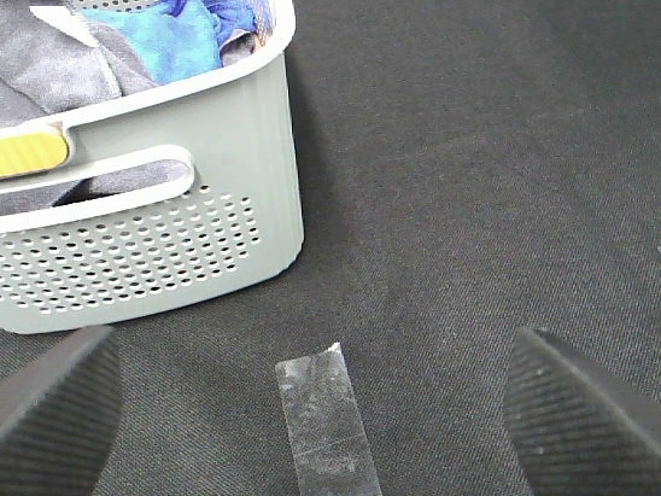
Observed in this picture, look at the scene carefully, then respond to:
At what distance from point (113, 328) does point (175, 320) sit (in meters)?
0.042

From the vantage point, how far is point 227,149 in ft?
1.009

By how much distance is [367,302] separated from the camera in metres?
0.414

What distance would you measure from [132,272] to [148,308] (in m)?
0.043

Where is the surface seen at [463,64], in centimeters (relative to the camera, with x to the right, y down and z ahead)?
(12.8, -17.6, 56.7)

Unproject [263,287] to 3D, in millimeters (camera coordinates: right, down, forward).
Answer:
(-48, 28, 425)

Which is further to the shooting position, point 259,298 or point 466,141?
point 466,141

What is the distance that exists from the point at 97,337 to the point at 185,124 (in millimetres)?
192

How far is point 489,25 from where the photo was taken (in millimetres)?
602

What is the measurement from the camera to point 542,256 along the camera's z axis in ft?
1.404

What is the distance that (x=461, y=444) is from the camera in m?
0.354

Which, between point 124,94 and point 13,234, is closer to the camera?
point 13,234

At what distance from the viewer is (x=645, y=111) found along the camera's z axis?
1.677ft

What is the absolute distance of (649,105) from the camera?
20.28 inches

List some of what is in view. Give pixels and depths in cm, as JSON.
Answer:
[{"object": "bright blue cloth", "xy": [175, 29], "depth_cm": 52.0}, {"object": "perforated grey basket", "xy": [151, 234], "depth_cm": 34.1}, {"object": "grey-lavender towel", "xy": [35, 59], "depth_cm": 40.4}]

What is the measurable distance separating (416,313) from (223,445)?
14.9 centimetres

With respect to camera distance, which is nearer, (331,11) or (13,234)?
(13,234)

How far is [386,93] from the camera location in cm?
54.8
